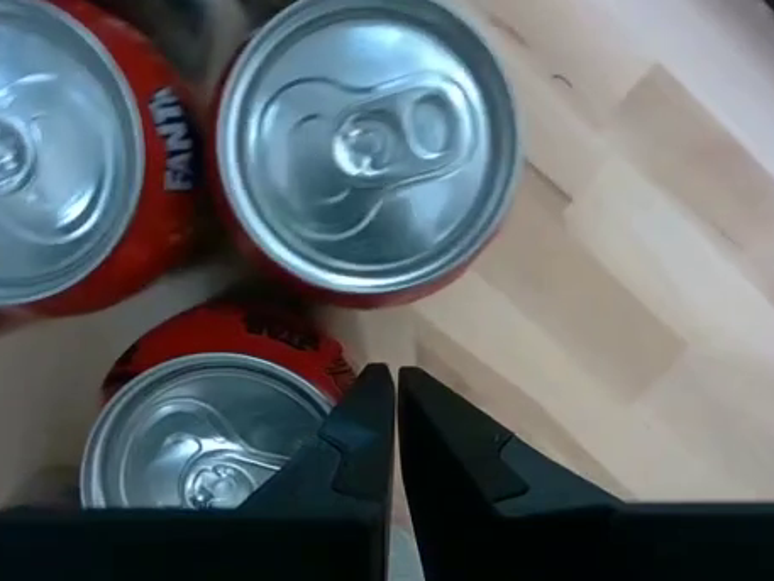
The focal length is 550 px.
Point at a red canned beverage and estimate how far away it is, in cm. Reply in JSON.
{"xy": [364, 154], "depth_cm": 10.0}
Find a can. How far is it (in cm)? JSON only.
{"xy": [14, 151], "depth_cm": 9.8}
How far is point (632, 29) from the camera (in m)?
0.26
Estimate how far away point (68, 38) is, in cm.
9.5
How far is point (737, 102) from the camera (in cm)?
26.3
